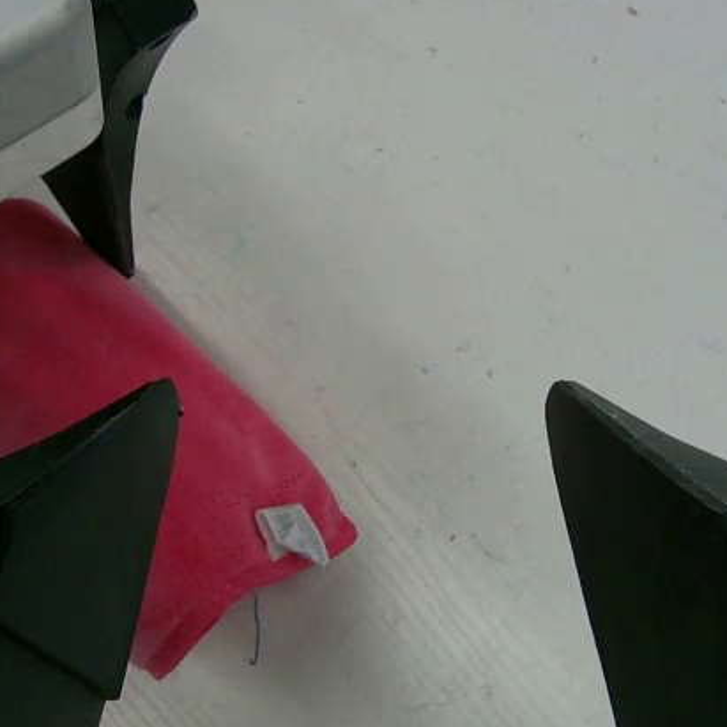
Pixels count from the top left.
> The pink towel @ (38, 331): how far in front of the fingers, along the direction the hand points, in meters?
Roughly 0.040 m.
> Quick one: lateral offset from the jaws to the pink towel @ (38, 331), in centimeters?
9.2 cm left.
